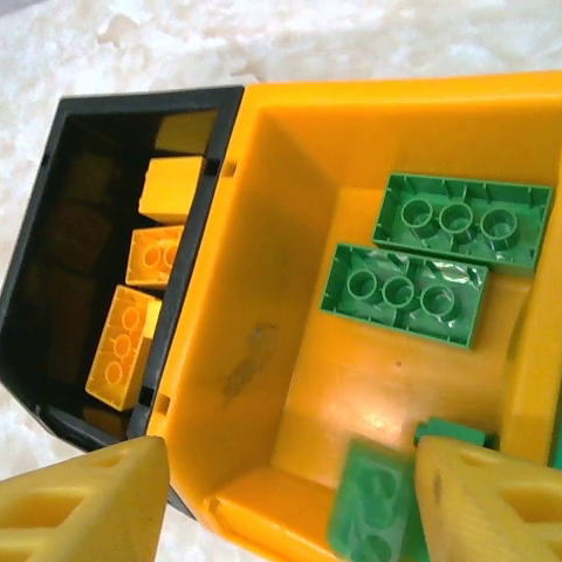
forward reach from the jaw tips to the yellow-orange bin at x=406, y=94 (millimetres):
86
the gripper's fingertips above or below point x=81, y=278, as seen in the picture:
below
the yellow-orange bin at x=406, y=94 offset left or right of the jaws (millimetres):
36 to the right
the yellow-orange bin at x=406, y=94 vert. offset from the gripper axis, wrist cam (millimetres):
64 up
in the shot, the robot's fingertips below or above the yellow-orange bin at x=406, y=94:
below
